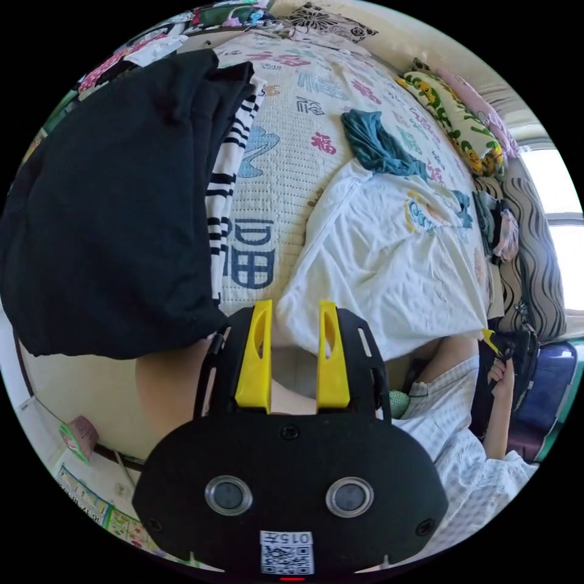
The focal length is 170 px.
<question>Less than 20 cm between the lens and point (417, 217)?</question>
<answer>No.</answer>
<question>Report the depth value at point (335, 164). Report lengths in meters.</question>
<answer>0.292 m.</answer>
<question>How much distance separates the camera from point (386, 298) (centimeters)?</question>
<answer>32.8 cm.</answer>
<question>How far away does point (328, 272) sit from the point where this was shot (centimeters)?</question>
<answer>28.5 cm.</answer>
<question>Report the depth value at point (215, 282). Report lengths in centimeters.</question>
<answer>21.6 cm.</answer>
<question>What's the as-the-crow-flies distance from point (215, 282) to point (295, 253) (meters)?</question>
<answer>0.132 m.</answer>
